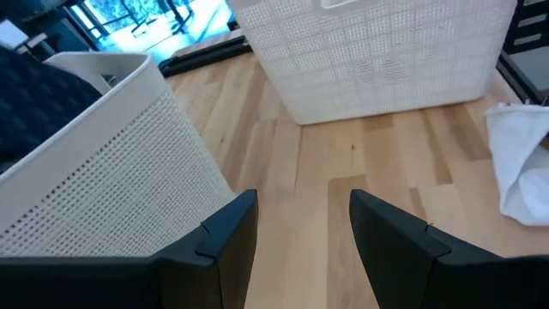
If the robot turns its camera a little to the right, does the white garment at column 517, row 121 move toward the middle of the view?
yes

If the white garment at column 517, row 121 swapped spots with whatever lies at the centre of the frame, would the centre item head right or left?
right

